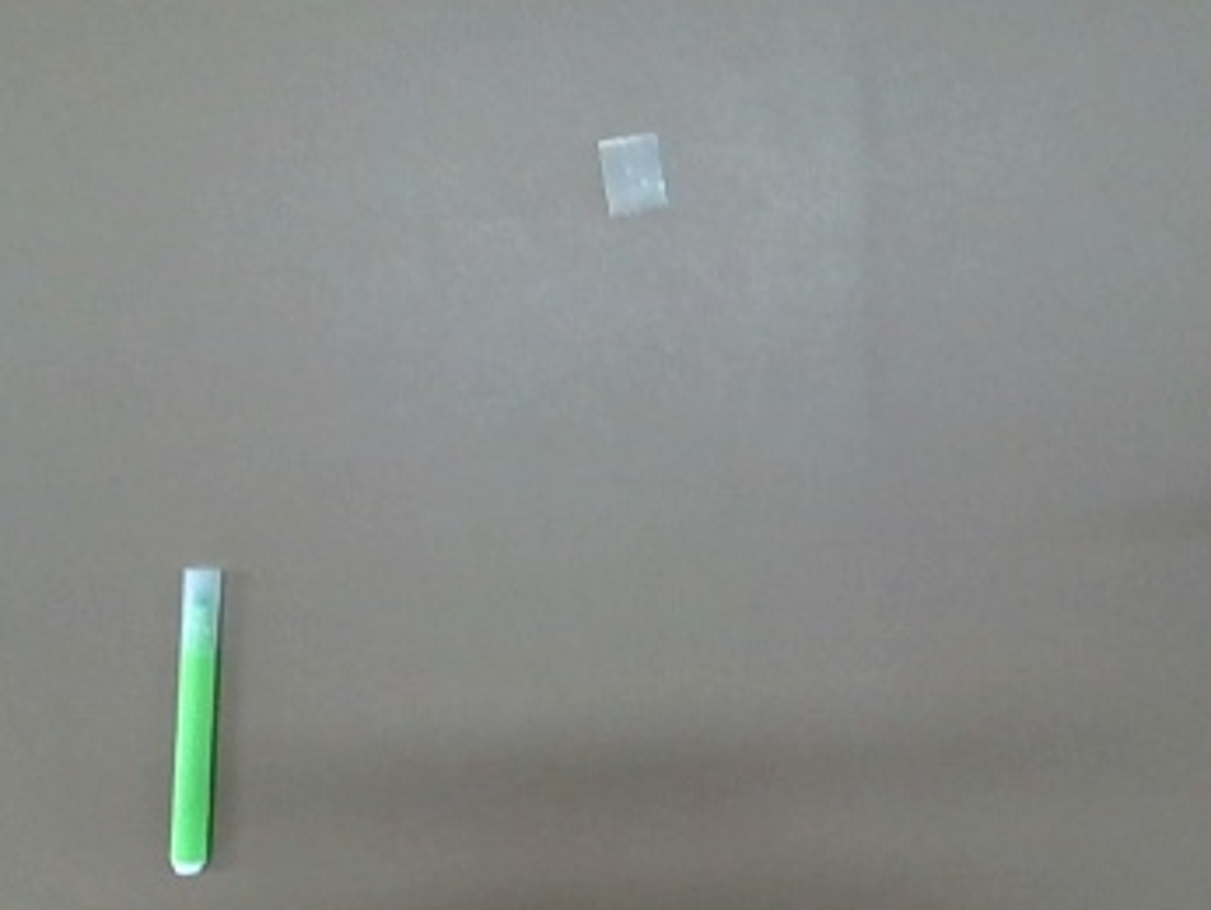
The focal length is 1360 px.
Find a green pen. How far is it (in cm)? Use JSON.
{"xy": [190, 722], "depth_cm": 57.8}
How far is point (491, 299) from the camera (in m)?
0.56
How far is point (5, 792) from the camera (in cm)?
59.4
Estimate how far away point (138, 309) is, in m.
0.57
